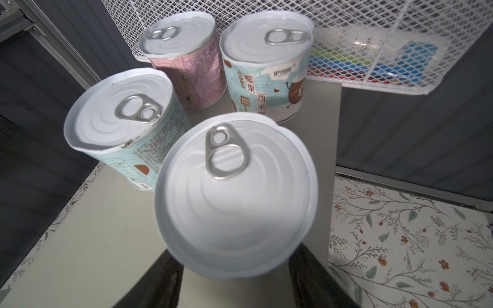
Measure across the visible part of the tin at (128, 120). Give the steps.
Actual size ≈ 7.4 cm
Edges: (104, 162), (159, 70)
Size in the image = √((159 - 104)² + (162 - 70)²) = 107 px
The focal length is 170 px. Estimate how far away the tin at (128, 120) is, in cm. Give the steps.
Depth = focal length × actual size / size in the image = 170 × 7.4 / 107 = 11.8 cm
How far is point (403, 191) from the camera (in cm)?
45.2
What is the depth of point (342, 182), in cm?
48.1
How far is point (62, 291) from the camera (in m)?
0.123
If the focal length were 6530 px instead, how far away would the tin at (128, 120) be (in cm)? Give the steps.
Depth = focal length × actual size / size in the image = 6530 × 7.4 / 107 = 451.6 cm
